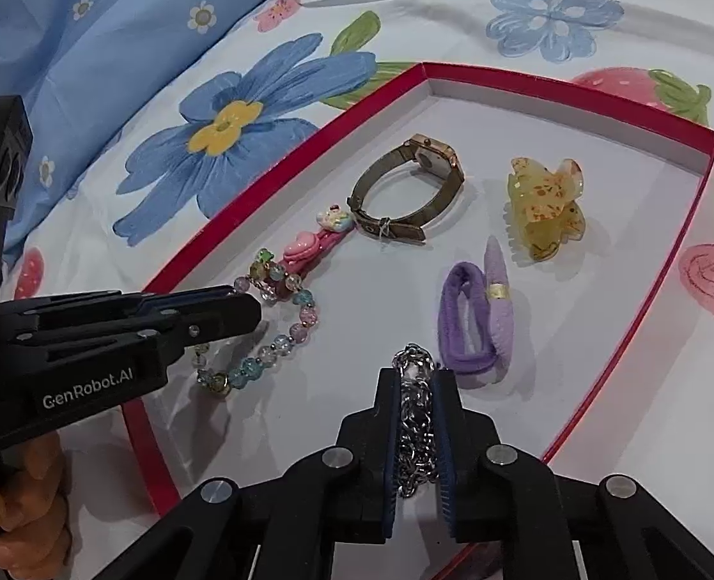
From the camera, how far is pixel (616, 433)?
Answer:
10.3 centimeters
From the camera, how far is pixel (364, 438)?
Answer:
9.2 centimeters
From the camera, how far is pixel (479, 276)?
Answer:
14.3 centimeters
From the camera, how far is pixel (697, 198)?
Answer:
10.7 centimeters
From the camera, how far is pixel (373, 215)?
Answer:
20.8 centimeters
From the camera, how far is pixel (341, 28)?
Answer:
34.8 centimeters
